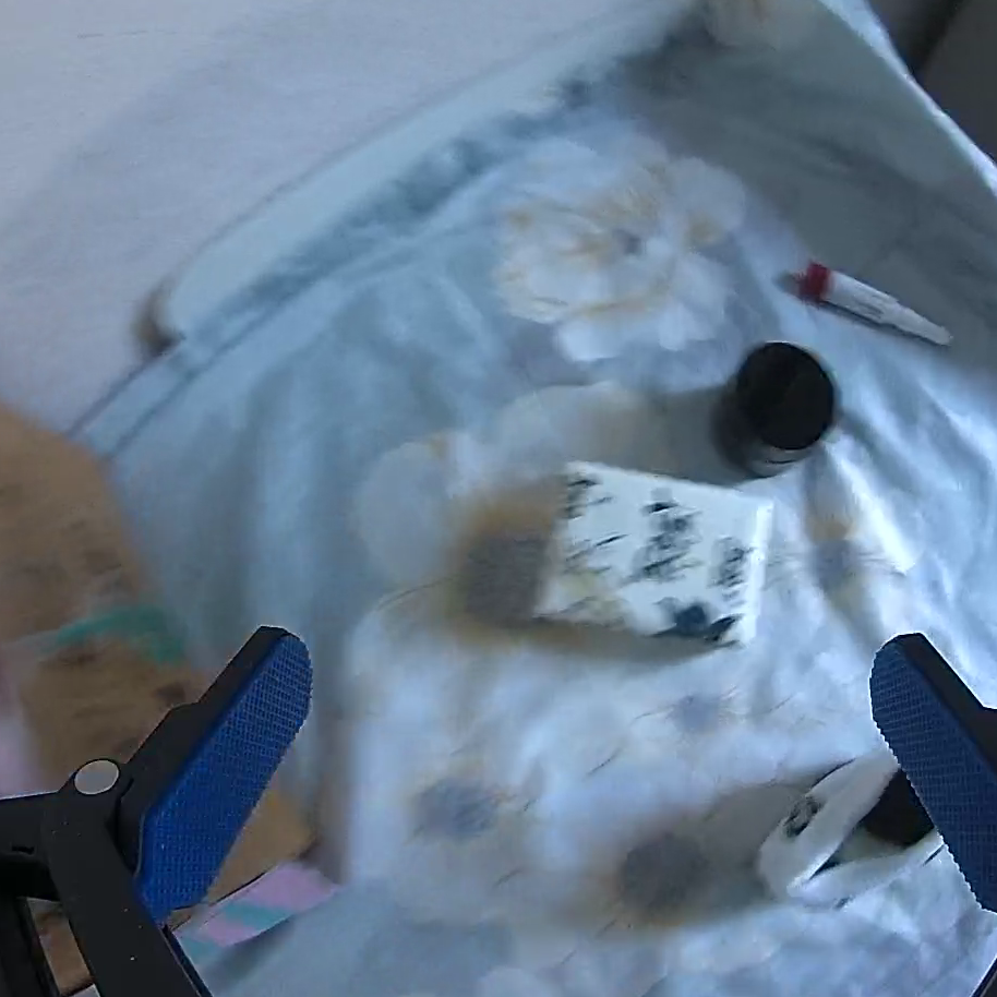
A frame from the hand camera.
The black jar near (776, 408) is roughly 46 millimetres across.
The z-distance from the camera to the black jar near (776, 408) is 208 millimetres.
